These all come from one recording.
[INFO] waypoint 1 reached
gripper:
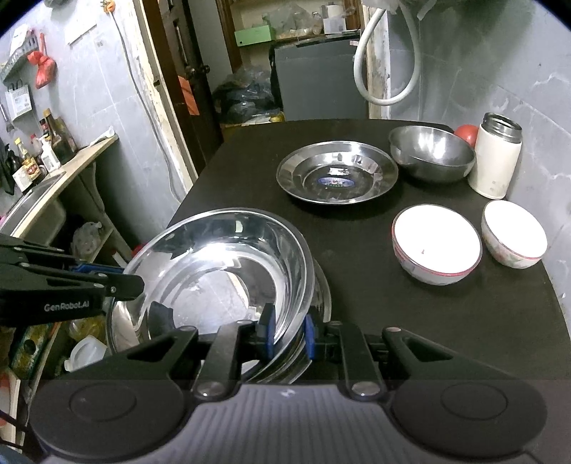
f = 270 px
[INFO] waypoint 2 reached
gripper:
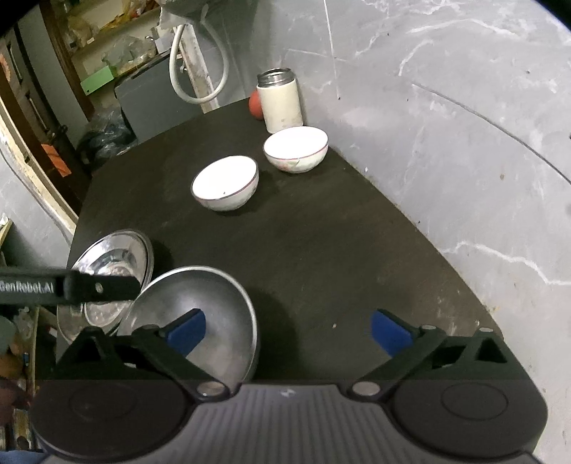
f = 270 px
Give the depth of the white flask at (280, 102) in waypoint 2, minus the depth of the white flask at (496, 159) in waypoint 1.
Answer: 5.2 inches
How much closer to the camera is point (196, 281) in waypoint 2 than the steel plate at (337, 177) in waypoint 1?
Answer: 5.6 inches
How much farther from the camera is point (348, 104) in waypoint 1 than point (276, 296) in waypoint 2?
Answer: 30.4 inches
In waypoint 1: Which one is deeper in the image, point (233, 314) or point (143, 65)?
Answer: point (143, 65)
